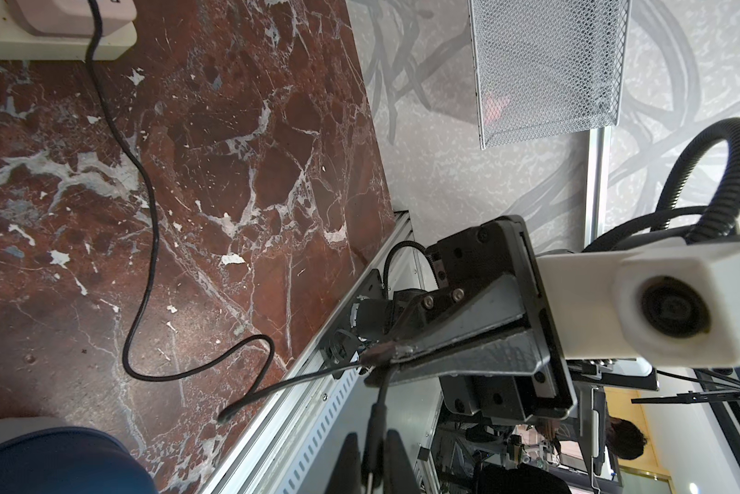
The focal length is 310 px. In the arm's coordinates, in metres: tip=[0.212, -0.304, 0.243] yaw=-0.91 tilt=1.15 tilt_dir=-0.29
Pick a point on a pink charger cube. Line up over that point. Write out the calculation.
Pink charger cube: at (50, 16)
Going straight down, the gripper lands at: (62, 371)
Error right in the picture ≈ -0.036 m
Error up in the picture ≈ 0.179 m
Picture right, in the arm's axes = (cos(yaw), sin(yaw)) = (cos(-0.91), sin(-0.91)) = (0.614, -0.790)
Picture up, in the arm's axes = (-sin(yaw), cos(yaw)) = (0.790, 0.614)
Move = error right × picture right + error up × picture up = -0.036 × (0.614, -0.790) + 0.179 × (0.790, 0.614) = (0.119, 0.138) m
New position = tip + move = (0.212, -0.304) + (0.119, 0.138) = (0.331, -0.166) m
Length of the move = √(0.119² + 0.138²) = 0.182 m
Already lined up (within 0.02 m)? 0.182 ≥ 0.02, so no
